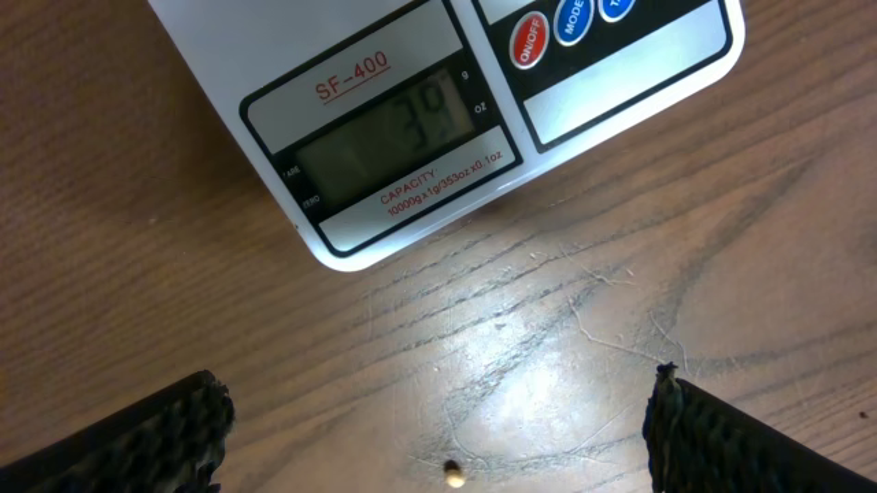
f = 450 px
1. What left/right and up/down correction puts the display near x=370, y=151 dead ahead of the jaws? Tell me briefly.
0.8 inches to the left and 1.5 inches up, then it's aligned.
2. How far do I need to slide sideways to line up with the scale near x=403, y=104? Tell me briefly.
It's 0.4 inches to the left.
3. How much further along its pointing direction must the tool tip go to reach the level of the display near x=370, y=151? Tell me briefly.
About 2.5 inches along the axis.
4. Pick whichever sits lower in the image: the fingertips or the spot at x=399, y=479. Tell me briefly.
The spot at x=399, y=479 is lower in the image.
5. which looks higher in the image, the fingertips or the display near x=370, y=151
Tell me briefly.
In the image, the display near x=370, y=151 appears higher than the fingertips.
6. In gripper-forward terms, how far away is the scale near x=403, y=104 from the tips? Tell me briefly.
Approximately 2.6 inches.
